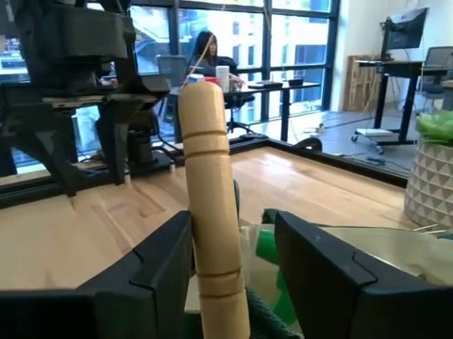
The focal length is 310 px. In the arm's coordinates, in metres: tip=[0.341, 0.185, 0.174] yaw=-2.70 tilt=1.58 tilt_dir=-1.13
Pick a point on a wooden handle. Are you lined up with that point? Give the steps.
Wooden handle: pixel (224, 304)
Where the gripper would land if it went straight down: (238, 221)
Offset right in the picture ~ -0.008 m
Offset up in the picture ~ -0.016 m
Picture right, in the arm's axes = (cos(yaw), sin(yaw)) = (cos(-2.70), sin(-2.70)) = (-0.904, -0.427)
Picture up, in the arm's axes = (-sin(yaw), cos(yaw)) = (0.427, -0.904)
Move = offset right * picture right + offset up * picture up = -0.008 * (-0.904, -0.427) + (-0.016) * (0.427, -0.904) = (0.000, 0.018) m
Goal = tip + move = (0.341, 0.185) + (0.000, 0.018) = (0.341, 0.203) m
Distance to move = sqrt(0.000**2 + 0.018**2) = 0.018 m
Lined up (within 0.02 m)? 0.018 < 0.02, so yes
